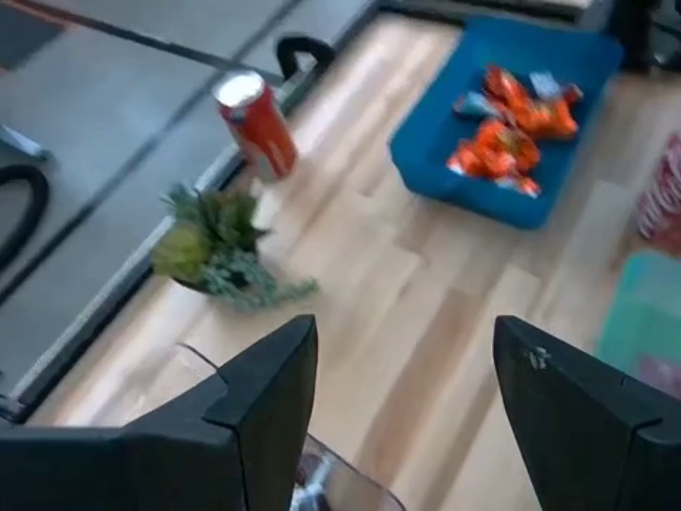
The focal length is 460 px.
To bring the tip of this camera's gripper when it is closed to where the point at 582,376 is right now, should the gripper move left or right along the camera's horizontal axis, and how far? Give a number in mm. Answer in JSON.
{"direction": "right", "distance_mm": 22}

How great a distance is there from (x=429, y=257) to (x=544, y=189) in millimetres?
152

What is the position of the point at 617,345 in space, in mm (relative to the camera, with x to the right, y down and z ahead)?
(255, 83, 404)

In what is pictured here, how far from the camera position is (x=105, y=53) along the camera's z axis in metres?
2.536

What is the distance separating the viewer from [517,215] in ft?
1.535

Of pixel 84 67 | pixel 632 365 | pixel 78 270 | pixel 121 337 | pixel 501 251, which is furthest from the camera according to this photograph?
pixel 84 67

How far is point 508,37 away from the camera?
1.894 ft

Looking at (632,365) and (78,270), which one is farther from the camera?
(78,270)

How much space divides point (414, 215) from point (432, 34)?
0.337m

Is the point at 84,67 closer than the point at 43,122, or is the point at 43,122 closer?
the point at 43,122

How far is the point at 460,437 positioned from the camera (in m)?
0.397

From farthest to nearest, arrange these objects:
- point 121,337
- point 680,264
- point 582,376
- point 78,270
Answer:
1. point 78,270
2. point 121,337
3. point 680,264
4. point 582,376

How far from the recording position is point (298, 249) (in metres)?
0.541

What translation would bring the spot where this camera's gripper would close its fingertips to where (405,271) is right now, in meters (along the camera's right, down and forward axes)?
(0.053, -0.002, 0.386)

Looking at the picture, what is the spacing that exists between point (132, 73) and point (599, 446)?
107.16 inches

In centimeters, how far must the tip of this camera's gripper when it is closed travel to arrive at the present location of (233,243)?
37.8

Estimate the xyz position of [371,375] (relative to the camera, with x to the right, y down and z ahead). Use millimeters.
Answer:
(30, 116, 444)

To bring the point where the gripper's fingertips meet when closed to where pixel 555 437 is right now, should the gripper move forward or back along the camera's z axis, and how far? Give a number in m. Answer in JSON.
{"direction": "back", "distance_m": 0.032}

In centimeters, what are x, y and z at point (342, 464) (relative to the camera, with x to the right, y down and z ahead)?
(0.2, 18.6, 40.7)

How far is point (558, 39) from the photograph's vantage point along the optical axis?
0.545 metres

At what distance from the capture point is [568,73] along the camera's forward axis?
0.560 m

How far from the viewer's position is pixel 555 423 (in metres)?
0.077

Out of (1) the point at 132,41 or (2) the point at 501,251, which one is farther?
(1) the point at 132,41

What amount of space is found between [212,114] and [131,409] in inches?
71.29

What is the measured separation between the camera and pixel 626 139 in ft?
1.705

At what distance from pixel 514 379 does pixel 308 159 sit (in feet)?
1.794

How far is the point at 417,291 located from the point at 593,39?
1.200 feet
